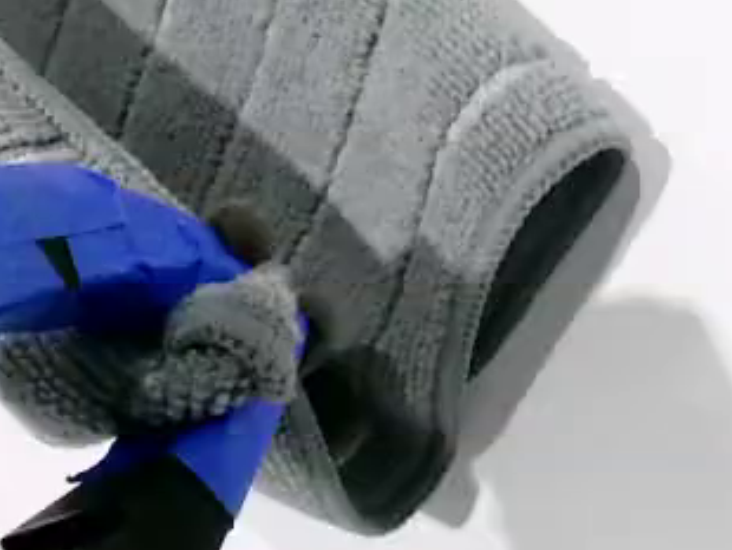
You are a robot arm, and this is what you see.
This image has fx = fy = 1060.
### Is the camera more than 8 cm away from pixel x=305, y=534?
yes

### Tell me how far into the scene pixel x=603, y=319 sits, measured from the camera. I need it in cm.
14.9

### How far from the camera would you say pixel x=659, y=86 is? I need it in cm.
13.8

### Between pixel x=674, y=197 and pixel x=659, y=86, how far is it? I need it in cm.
1.5

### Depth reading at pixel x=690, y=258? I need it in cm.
14.1

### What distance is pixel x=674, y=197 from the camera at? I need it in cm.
14.0

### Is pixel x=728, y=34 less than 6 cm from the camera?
no

